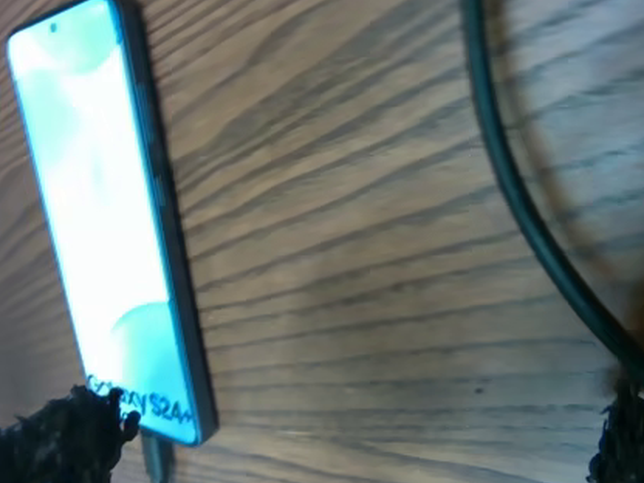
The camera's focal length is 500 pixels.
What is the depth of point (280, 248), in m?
0.152
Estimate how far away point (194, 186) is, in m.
0.167
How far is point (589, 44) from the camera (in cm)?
9.7
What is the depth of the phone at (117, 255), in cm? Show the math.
Physical size ≈ 15.8 cm
Edge pixels: (67, 5), (153, 433)
Size in pixels = √((153 − 67)² + (433 − 5)²) = 437 px
Distance from the camera = focal length × physical size ÷ size in pixels = 500 × 15.8 ÷ 437 = 18.1 cm
